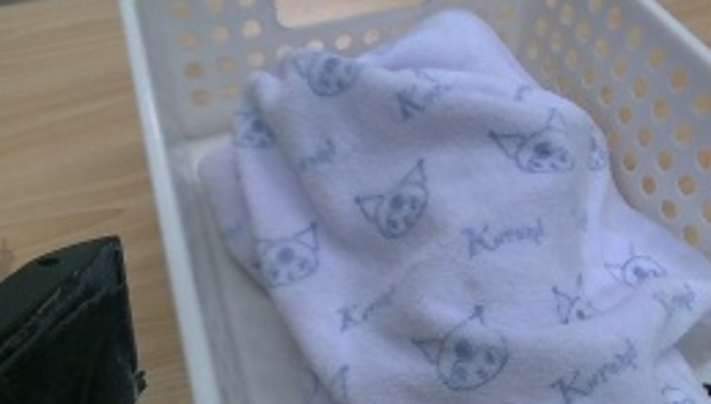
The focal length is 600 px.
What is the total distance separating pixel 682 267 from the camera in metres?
0.242

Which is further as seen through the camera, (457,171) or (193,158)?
(193,158)

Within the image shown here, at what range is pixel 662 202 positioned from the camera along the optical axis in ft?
0.854

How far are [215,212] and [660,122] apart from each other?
19.8 cm

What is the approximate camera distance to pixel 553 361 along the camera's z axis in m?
0.163

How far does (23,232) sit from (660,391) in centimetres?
26.4

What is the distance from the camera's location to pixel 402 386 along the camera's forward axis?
0.562 feet

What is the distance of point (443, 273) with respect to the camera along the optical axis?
17.9cm

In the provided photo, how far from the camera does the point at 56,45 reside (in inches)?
14.29

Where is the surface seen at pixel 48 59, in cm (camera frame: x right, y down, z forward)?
(-17.8, -8.2, 35.4)

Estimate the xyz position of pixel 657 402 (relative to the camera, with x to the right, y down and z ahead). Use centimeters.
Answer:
(8.6, 5.7, 16.4)

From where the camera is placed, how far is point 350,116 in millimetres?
212

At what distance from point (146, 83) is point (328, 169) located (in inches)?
2.72

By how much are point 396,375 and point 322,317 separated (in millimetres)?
37

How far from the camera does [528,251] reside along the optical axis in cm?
18.2

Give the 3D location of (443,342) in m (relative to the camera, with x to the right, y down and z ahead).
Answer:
(0.025, 0.041, 0.169)

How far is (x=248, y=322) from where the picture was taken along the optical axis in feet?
0.789

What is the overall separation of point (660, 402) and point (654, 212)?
124mm

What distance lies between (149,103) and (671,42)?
0.202 metres

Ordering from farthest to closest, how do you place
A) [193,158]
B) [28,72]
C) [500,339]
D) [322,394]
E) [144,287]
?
[28,72] > [193,158] > [144,287] > [322,394] > [500,339]

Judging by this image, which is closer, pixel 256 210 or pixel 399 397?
pixel 399 397

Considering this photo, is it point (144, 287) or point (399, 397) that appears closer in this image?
point (399, 397)

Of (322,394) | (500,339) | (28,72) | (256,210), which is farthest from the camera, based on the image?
(28,72)
